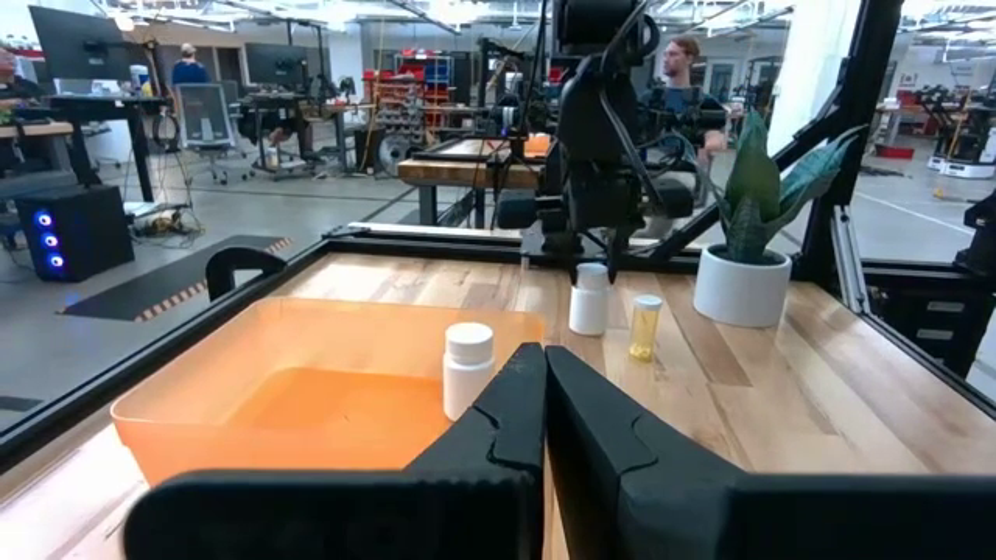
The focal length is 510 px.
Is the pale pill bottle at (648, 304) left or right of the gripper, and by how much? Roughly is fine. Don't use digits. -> right: one hundred thirty millimetres
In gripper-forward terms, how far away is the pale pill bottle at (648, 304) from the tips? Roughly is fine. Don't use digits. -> three hundred fifty-six millimetres
